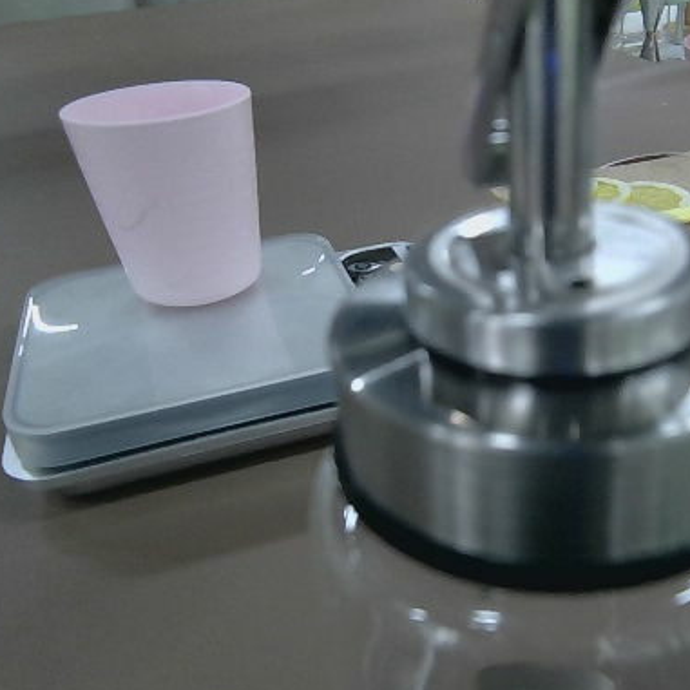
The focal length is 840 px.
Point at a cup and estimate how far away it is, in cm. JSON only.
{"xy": [163, 151], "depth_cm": 32.2}
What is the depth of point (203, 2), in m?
1.337
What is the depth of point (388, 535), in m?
0.138
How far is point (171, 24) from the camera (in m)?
1.184
